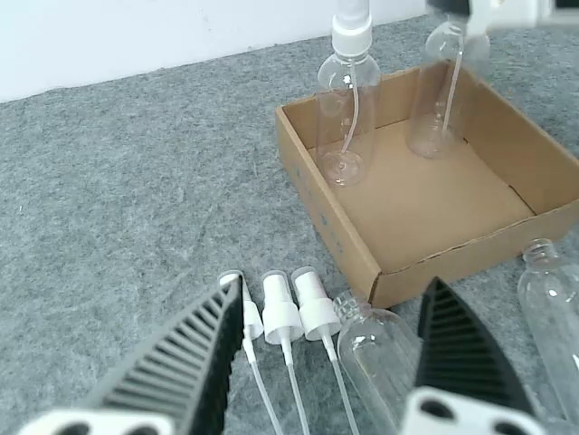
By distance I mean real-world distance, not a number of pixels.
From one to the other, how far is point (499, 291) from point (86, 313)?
0.955 ft

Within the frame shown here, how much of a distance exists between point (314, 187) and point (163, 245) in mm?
133

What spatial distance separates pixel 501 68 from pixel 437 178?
0.185 metres

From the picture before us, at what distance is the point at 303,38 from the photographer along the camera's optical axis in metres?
0.505

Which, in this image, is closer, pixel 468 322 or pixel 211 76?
pixel 468 322

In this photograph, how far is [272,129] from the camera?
0.401 meters

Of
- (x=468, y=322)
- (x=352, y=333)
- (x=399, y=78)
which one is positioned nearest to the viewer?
(x=468, y=322)

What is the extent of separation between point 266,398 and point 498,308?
0.534 ft

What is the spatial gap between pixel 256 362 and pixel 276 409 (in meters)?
0.029

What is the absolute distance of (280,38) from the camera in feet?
1.651

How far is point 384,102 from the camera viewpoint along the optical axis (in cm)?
36.5

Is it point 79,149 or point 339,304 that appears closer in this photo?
point 339,304

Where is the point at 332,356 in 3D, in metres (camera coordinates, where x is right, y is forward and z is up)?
(0.027, 0.253, -0.084)

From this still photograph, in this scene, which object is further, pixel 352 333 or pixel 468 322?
pixel 352 333

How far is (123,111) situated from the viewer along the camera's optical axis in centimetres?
42.7

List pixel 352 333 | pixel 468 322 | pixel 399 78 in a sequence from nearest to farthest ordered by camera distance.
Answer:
pixel 468 322
pixel 352 333
pixel 399 78

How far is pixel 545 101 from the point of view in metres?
0.412

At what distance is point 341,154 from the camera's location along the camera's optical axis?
0.330m

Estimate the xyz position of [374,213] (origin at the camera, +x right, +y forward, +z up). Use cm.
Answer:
(7.1, 33.7, 0.6)

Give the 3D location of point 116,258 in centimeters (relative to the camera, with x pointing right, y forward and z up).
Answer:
(-13.5, 32.2, -3.0)

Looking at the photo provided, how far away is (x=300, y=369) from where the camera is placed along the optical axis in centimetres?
25.3

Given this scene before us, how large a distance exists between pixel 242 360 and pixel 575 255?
0.240m

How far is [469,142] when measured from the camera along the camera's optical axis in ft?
1.221
